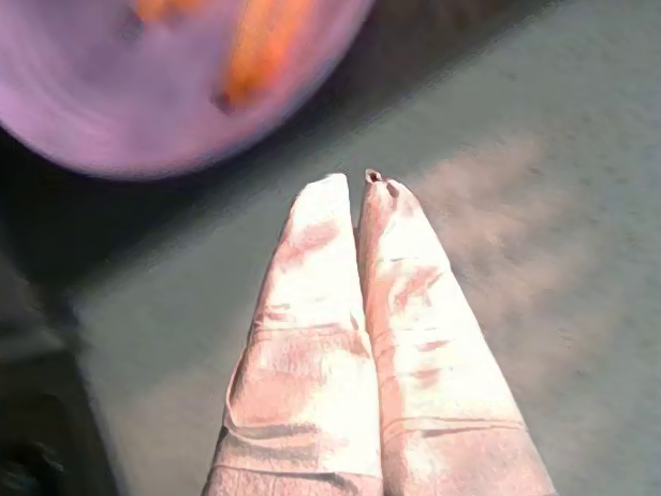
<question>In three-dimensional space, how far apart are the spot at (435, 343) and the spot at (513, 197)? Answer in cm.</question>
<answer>20.6</answer>
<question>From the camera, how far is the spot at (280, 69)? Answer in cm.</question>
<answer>25.2</answer>
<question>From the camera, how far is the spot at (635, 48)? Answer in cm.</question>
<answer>26.6</answer>
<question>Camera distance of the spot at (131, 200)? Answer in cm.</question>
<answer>30.5</answer>
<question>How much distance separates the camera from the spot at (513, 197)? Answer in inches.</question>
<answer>11.1</answer>
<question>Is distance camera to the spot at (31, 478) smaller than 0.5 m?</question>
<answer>yes</answer>
